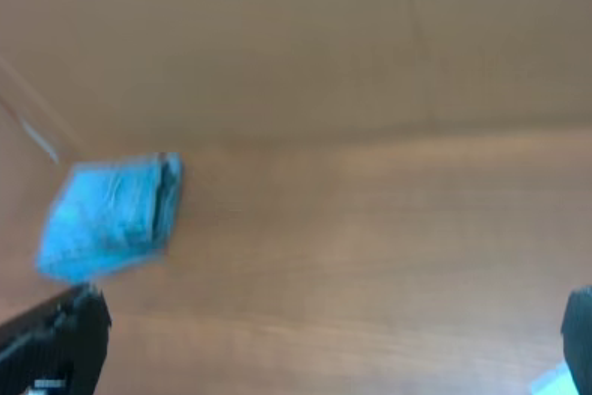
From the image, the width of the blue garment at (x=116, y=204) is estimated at 24.1 cm.
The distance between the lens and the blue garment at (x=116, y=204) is 89.6 cm.
